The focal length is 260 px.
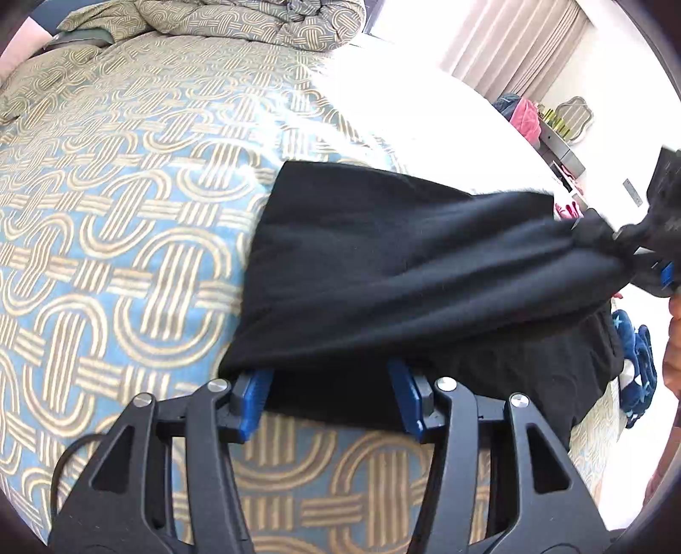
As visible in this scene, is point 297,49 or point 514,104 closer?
point 297,49

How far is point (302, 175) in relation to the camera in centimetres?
20.9

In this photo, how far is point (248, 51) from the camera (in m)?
0.396

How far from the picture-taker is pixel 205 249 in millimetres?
165

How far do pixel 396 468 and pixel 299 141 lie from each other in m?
0.308

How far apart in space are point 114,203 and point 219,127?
14.3cm

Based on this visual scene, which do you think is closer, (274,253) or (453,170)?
(274,253)

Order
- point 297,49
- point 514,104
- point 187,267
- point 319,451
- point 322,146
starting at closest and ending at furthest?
1. point 319,451
2. point 187,267
3. point 322,146
4. point 297,49
5. point 514,104

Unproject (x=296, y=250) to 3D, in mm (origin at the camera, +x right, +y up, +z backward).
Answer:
(-22, 13, -173)

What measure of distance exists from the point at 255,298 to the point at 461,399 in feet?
0.374

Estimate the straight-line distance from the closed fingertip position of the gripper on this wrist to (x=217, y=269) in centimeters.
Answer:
8.5

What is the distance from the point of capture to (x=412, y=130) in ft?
1.199

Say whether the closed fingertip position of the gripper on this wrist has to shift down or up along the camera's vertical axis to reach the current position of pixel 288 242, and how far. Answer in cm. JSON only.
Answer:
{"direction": "up", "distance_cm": 5.3}

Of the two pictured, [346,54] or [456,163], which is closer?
[456,163]

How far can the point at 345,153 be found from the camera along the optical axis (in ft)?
0.901

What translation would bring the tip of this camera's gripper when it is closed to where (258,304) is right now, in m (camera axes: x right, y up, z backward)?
(-0.039, 0.016, -0.009)

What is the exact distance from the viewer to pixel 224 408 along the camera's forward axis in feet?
0.233

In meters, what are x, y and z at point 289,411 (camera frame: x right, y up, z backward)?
(-0.023, -0.079, -0.130)

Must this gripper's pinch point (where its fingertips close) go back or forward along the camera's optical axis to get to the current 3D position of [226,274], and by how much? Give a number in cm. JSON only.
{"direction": "forward", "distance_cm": 2.7}

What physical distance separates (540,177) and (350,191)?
0.749 meters

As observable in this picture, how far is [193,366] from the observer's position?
12.2 cm

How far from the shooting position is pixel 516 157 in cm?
54.9

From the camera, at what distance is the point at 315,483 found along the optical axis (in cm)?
11.0

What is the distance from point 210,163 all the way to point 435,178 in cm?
26.3

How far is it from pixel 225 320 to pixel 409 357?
103 mm

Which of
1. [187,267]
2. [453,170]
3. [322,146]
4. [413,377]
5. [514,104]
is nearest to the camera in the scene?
[413,377]

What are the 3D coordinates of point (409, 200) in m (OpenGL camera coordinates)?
(0.069, 0.061, -0.217)
